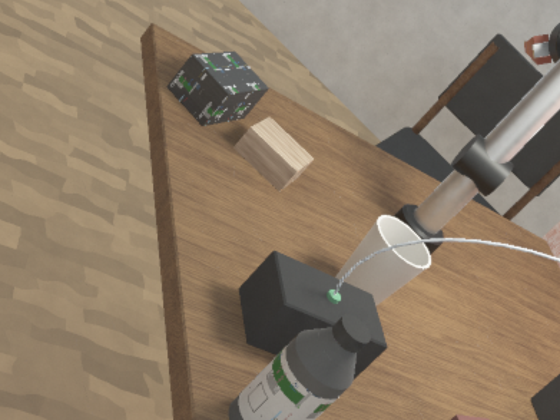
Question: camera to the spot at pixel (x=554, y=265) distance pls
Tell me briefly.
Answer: 1.625 m.

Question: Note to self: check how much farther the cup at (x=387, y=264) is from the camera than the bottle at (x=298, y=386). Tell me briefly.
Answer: Roughly 0.255 m.

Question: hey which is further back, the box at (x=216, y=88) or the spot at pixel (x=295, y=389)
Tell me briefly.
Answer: It's the box at (x=216, y=88).

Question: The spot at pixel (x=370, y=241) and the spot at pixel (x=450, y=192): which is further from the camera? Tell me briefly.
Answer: The spot at pixel (x=450, y=192) is deeper.

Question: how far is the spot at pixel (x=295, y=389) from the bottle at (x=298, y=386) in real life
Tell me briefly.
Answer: Around 0.004 m, point to point.

